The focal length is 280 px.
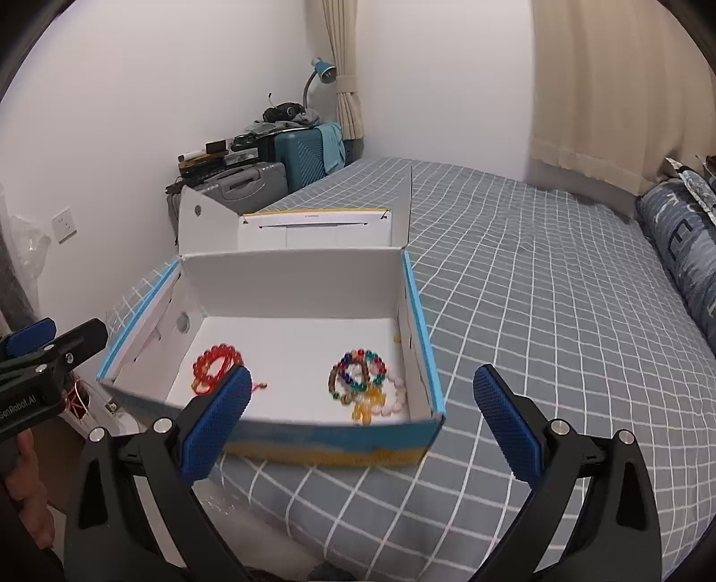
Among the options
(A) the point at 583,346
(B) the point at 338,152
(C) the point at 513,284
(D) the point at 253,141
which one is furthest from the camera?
(B) the point at 338,152

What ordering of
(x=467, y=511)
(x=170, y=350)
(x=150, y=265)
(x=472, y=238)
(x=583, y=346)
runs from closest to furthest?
(x=467, y=511) < (x=170, y=350) < (x=583, y=346) < (x=472, y=238) < (x=150, y=265)

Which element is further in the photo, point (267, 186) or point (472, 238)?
point (267, 186)

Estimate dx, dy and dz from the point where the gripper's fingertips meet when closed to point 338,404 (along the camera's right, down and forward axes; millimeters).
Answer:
(-32, 95, 171)

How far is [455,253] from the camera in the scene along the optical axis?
60.9 centimetres

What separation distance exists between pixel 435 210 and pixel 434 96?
0.652 metres

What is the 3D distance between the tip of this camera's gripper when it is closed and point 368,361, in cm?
22.4

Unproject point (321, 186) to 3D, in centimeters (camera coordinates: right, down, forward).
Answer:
(-17.7, -41.4, 102.1)

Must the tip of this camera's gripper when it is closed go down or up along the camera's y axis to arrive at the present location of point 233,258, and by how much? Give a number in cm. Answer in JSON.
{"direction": "up", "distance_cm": 8.2}

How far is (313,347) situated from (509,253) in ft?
1.727

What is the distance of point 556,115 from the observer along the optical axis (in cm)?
72.3

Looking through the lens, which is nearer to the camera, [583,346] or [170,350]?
[170,350]

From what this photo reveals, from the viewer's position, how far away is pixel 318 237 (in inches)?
22.51

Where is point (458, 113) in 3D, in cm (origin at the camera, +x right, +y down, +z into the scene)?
(41.3, -80.0, 100.2)

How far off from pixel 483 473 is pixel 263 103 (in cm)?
145.0

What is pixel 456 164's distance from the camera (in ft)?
3.771

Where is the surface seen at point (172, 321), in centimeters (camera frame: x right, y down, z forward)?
(-27.7, 4.3, 32.2)

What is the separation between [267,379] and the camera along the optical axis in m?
0.325

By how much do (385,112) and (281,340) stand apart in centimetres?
125.1

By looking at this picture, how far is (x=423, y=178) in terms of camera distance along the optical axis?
1052 mm

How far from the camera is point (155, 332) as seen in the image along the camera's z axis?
282mm

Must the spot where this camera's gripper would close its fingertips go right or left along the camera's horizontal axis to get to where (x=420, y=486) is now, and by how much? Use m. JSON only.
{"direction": "right", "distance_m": 0.052}

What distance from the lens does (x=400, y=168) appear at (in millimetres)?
1147

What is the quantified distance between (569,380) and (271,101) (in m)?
1.470

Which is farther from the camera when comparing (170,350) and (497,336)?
(497,336)

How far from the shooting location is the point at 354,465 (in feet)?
0.783

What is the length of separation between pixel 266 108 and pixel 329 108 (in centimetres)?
32.6
